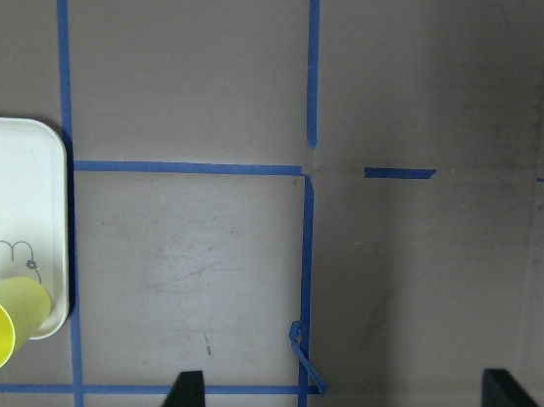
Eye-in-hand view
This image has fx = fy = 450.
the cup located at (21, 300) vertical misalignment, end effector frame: Down 50 millimeters
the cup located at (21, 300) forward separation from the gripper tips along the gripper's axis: 250 millimeters
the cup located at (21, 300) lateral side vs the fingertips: Left
